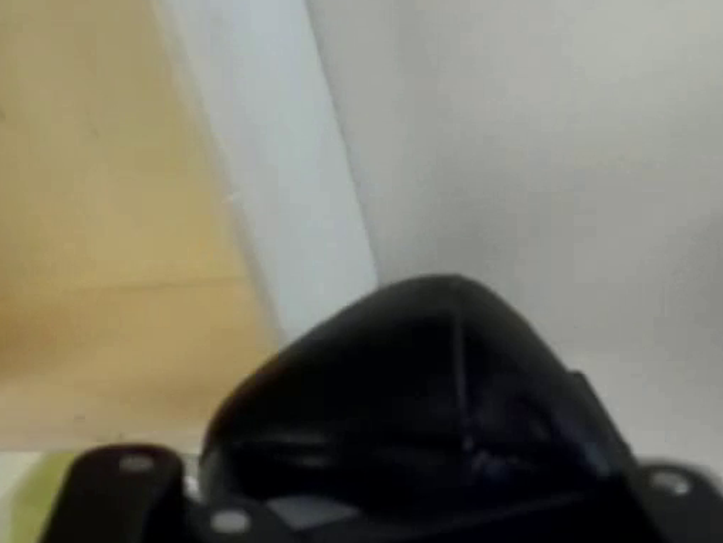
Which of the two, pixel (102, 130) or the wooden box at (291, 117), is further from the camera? pixel (102, 130)
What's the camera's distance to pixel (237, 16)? 193mm
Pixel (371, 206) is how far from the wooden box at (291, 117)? 48mm
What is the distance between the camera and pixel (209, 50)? 181mm
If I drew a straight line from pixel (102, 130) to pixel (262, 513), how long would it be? 166mm
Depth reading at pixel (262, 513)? 119mm
